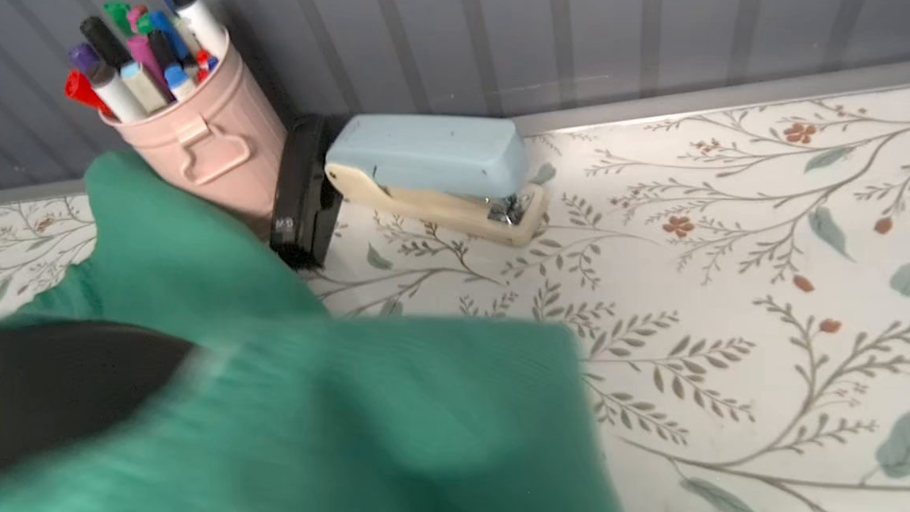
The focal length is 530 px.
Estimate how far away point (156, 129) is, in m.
0.32
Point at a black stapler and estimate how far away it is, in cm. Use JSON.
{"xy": [305, 215], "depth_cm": 35.2}
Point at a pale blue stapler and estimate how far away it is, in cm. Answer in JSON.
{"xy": [442, 169], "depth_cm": 30.8}
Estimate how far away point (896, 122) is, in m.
0.30
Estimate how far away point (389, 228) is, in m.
0.37
